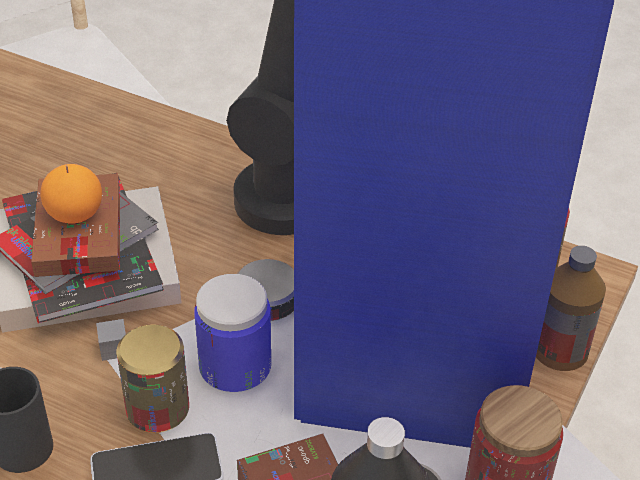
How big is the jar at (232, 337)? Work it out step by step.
Real size ≈ 14.0 cm
Endpoints: (231, 274), (234, 391)
Size in the image = √((234 − 231)² + (391 − 274)²) = 117 px
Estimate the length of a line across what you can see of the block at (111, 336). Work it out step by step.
Real size ≈ 4.6 cm
Endpoints: (109, 321), (115, 358)
Size in the image = √((115 − 109)² + (358 − 321)²) = 37 px
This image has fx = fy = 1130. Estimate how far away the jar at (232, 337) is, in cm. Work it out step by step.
Depth = focal length × real size ÷ size in the image = 1130 × 14.0 ÷ 117 = 135.2 cm
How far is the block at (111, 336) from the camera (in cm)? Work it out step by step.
Depth = focal length × real size ÷ size in the image = 1130 × 4.6 ÷ 37 = 140.5 cm
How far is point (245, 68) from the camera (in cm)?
300.6
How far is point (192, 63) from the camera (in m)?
3.019
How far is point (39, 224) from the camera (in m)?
1.422
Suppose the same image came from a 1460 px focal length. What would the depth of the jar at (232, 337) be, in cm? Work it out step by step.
Depth = focal length × real size ÷ size in the image = 1460 × 14.0 ÷ 117 = 174.7 cm
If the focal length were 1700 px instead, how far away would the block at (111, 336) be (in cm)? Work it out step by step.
Depth = focal length × real size ÷ size in the image = 1700 × 4.6 ÷ 37 = 211.4 cm
